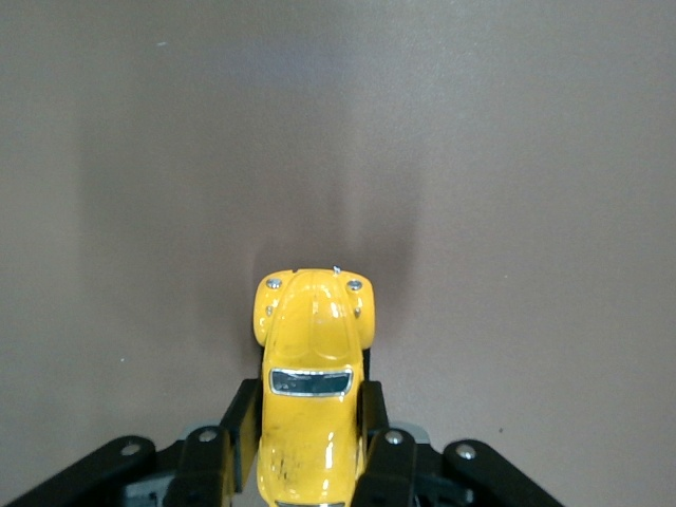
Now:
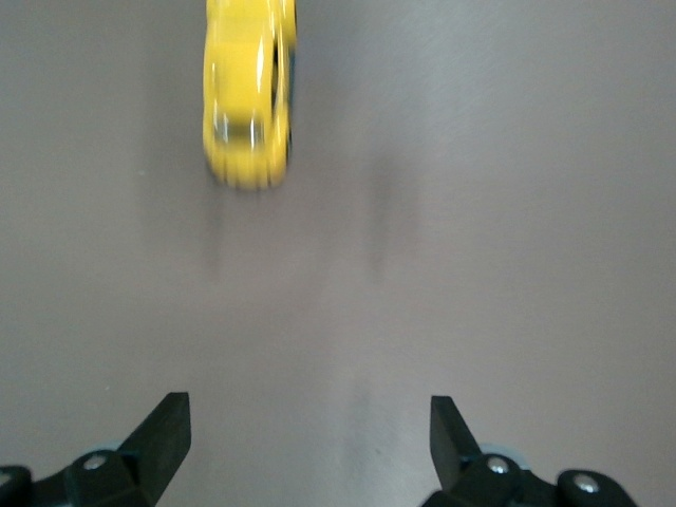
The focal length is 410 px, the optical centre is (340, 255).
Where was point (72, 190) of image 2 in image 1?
[57, 74]
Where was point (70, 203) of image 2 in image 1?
[55, 93]
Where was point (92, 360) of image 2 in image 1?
[98, 323]
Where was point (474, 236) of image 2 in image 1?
[634, 130]
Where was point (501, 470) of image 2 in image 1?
on the gripper
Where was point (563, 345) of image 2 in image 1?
out of view
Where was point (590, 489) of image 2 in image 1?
on the gripper
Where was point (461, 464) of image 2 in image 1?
on the gripper
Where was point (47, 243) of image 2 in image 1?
[23, 154]
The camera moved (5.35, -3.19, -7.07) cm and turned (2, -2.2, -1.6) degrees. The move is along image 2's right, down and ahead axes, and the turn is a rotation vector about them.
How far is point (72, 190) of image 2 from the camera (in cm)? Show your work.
In image 1: (57, 74)
Lens distortion: small
Without the rotation = (57, 74) rotated by (-2, 2.2, 1.6) degrees = (88, 88)
Disparity in y = 88 - 190 = -102 px
Pixels from centre = 88 - 255 = -167 px
Depth = (focal length × move down - pixels from centre × move ahead) / disparity = (410 × (-3.19) - (-167) × (-7.07)) / (-102) = (-1307.9 - 1180.69) / (-102) = -2488.59 / (-102) = 24.4 cm
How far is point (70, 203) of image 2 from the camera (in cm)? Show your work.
In image 1: (55, 93)
Lens distortion: small
Without the rotation = (55, 93) rotated by (-2, 2.2, 1.6) degrees = (85, 106)
Disparity in y = 106 - 203 = -97 px
Pixels from centre = 106 - 255 = -149 px
Depth = (focal length × move down - pixels from centre × move ahead) / disparity = (410 × (-3.19) - (-149) × (-7.07)) / (-97) = (-1307.9 - 1053.43) / (-97) = -2361.33 / (-97) = 24.3 cm
